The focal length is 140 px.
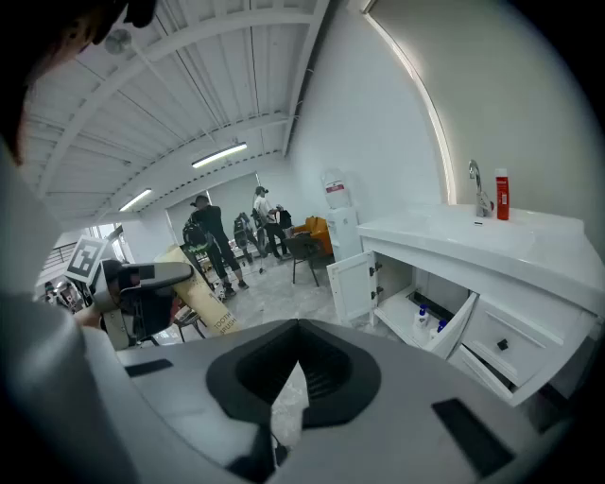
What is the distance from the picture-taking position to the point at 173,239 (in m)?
3.69

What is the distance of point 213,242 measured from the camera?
202.4 centimetres

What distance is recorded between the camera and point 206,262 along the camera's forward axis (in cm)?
352.2

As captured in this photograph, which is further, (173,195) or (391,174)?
(173,195)

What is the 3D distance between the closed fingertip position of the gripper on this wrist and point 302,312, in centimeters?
147.4

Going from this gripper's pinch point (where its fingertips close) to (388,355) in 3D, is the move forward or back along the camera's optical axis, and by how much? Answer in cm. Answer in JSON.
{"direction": "back", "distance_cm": 5.6}

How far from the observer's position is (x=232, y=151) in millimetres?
2401

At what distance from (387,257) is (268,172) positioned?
13.734 feet

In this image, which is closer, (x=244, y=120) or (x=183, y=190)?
(x=244, y=120)

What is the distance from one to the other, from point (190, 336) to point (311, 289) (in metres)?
1.73

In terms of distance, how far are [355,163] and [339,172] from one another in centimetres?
22.6

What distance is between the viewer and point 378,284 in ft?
2.95

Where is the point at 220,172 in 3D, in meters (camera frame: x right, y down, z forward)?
(-2.402, -2.240, 3.689)

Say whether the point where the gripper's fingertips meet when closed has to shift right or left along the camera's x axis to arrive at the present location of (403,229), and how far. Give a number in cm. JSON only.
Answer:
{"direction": "right", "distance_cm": 45.6}

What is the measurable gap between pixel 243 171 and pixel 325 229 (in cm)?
324.8

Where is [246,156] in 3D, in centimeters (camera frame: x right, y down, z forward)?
(-155.0, -257.4, 352.6)

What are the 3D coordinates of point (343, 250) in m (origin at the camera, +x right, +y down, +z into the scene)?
(0.517, 0.035, 1.697)

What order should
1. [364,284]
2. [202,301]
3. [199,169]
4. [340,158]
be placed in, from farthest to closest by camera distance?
[199,169]
[340,158]
[364,284]
[202,301]

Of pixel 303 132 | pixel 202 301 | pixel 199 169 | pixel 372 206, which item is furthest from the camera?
pixel 199 169

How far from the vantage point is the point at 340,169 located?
65.41 inches

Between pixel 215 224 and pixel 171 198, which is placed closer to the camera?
pixel 215 224

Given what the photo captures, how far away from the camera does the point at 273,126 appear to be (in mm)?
2482

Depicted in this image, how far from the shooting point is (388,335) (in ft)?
2.86

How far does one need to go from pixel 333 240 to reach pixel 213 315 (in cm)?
175.9

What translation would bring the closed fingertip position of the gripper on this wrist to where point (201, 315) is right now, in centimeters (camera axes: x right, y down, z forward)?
(-14.0, 4.8, 7.0)

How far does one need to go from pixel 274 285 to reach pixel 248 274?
1005 millimetres

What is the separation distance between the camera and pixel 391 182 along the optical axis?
102.1 cm
